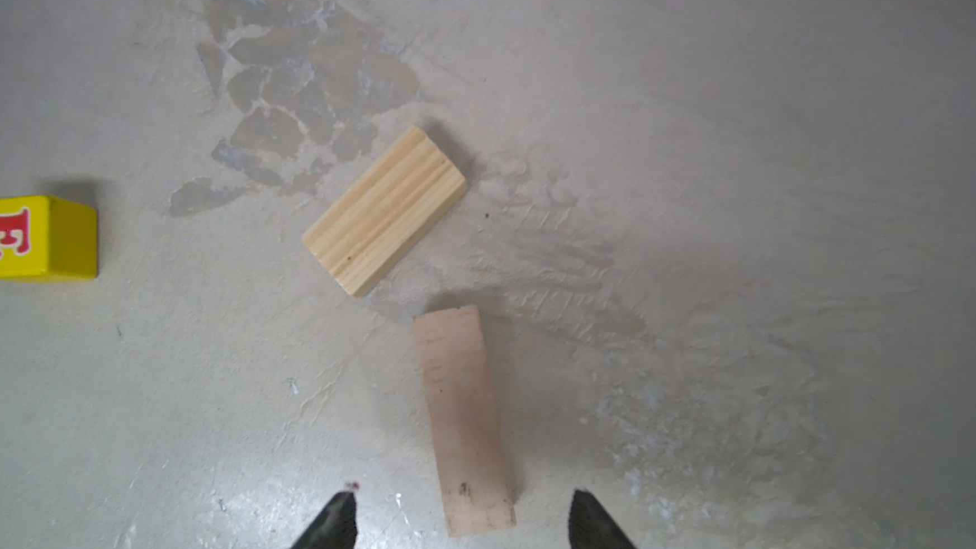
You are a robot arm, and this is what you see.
If a sheet slid horizontally across the camera's lens and covered the pale grooved block at (385, 209) before the yellow lettered block at (34, 239), which side did it come in from, left or right?
Right.
To push the yellow lettered block at (34, 239) closer to the pale grooved block at (385, 209), which way in the camera image should the gripper shove it, right or left?
Right.
A scanner reads this picture one horizontal line at a time, beginning with the top line. Which of the pale grooved block at (385, 209) or the thin tan block at (464, 421) does it reach first?
The pale grooved block.
A caption banner slides in from one edge of the photo. From which edge, bottom or top, must it come to cover the thin tan block at (464, 421) before the pale grooved block at (385, 209)?
Bottom.
